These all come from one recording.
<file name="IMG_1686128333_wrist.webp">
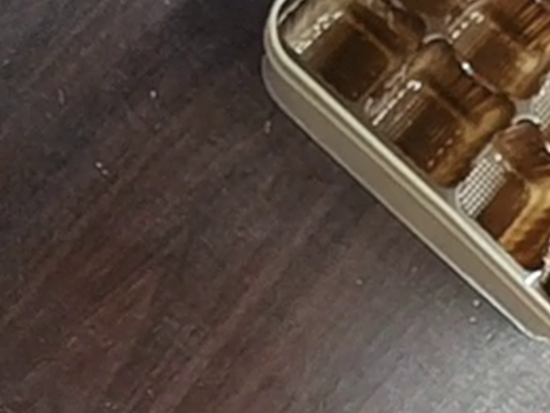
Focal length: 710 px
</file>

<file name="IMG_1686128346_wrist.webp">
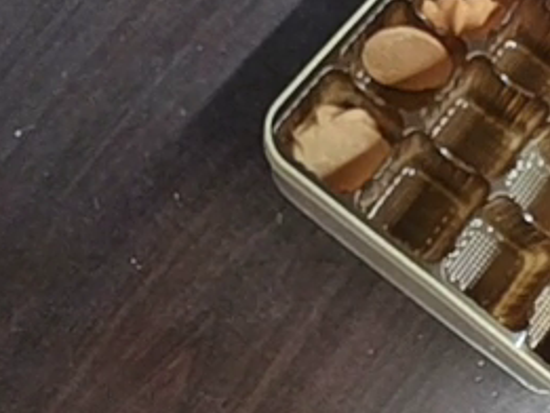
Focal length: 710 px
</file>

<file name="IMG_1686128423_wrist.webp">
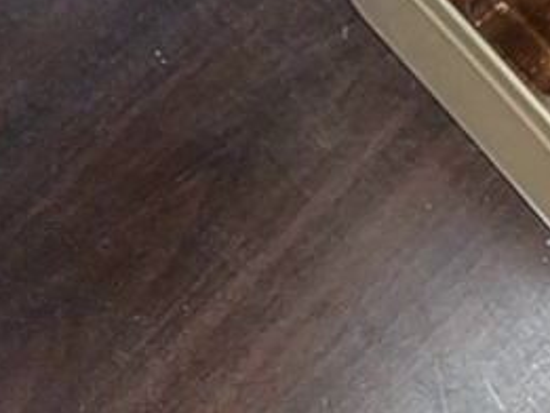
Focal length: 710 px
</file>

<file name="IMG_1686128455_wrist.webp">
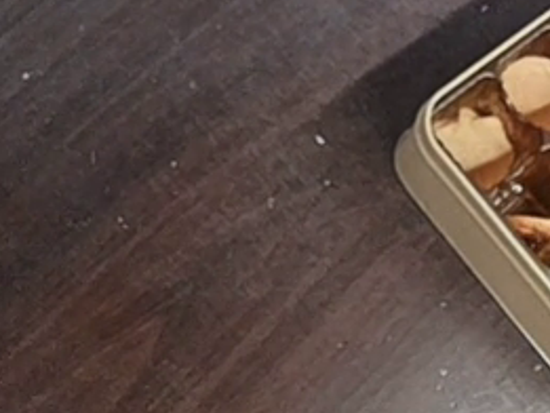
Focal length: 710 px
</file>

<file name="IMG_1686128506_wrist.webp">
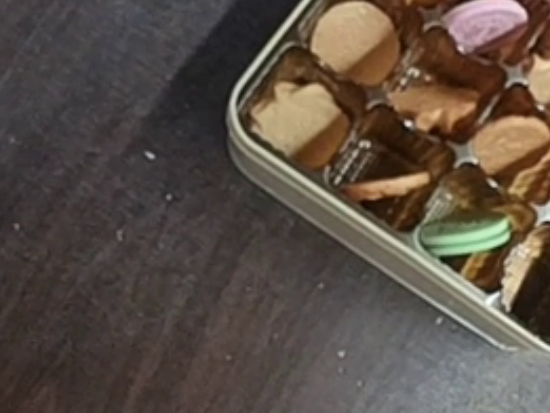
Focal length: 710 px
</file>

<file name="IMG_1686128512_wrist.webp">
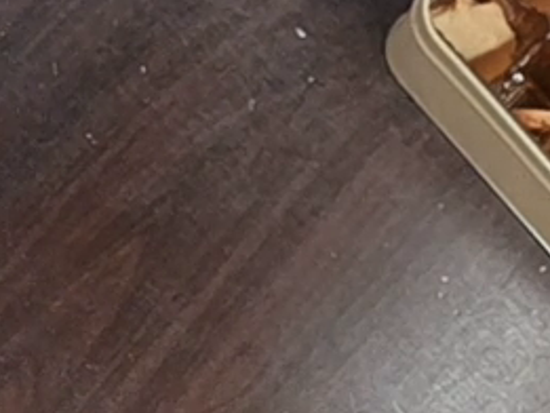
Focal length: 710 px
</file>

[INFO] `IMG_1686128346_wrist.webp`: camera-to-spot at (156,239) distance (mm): 332
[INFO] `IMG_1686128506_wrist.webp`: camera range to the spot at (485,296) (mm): 272
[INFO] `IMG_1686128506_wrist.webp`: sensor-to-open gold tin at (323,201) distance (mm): 277
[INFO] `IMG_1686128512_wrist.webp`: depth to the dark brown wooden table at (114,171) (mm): 299
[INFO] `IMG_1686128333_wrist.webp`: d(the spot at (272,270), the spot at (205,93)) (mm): 78
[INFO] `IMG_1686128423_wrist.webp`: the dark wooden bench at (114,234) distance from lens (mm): 256
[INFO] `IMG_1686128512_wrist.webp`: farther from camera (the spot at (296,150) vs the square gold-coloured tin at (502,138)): spot at (296,150)
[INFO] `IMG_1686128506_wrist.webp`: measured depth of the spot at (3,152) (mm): 324
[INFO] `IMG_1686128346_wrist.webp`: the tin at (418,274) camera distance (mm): 269
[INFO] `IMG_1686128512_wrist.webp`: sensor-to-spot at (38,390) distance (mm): 290
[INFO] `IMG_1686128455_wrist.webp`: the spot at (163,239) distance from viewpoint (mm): 330
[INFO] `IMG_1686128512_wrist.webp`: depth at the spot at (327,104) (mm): 309
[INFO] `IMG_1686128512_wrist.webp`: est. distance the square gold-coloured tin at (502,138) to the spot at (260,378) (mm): 142
